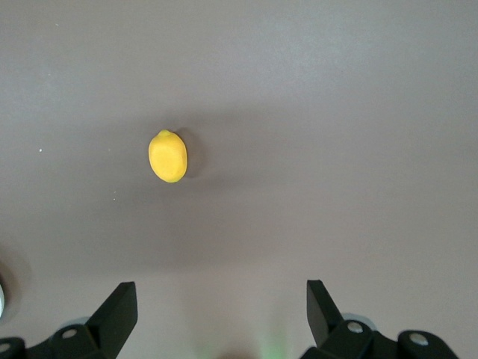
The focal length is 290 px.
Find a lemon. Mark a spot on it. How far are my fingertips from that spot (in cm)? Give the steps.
Where the fingertips would meet: pixel (221, 286), depth ≈ 16.4 cm
Lemon: pixel (168, 155), depth ≈ 47.8 cm
Forward = object depth - fingertip depth = 47.8 - 16.4 = 31.4 cm
Right of the fingertips ≈ -10.9 cm
Down from the fingertips ≈ -10.2 cm
Straight-line distance = sqrt(forward^2 + right^2 + down^2) = sqrt(31.4^2 + (-10.9)^2 + (-10.2)^2) = 34.8 cm
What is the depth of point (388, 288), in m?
0.598
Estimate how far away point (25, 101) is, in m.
0.509
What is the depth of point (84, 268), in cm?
61.7
